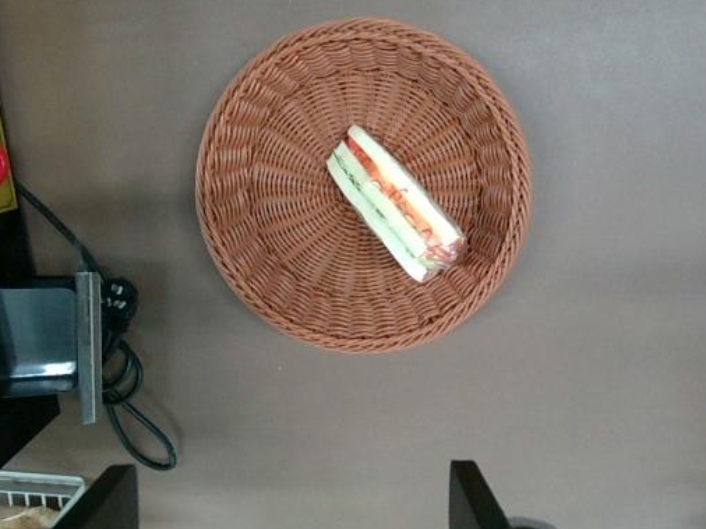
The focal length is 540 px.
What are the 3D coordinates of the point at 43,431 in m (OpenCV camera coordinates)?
(-0.352, 0.191, 0.629)

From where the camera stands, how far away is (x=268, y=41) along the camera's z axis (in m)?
0.49

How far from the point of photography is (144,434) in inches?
24.39

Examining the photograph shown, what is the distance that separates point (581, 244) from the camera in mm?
527

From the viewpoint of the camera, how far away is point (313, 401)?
595mm

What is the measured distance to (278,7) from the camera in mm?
483

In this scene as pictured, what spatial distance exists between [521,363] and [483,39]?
32.5 centimetres

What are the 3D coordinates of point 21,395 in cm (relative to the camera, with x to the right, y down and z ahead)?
(-31.3, 12.4, 52.2)

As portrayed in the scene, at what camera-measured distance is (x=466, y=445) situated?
23.55 inches

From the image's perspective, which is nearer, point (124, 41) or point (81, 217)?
point (124, 41)

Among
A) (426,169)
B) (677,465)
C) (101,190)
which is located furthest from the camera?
(677,465)

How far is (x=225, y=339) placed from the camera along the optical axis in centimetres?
58.0

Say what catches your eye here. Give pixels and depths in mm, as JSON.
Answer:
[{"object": "basket", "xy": [271, 233], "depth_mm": 530}, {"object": "sandwich", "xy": [395, 204], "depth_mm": 430}]

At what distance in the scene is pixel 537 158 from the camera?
0.51 metres

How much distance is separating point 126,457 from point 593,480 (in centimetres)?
53.2

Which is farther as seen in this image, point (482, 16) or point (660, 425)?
point (660, 425)

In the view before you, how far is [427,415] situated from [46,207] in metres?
0.45

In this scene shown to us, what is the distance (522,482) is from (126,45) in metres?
0.61
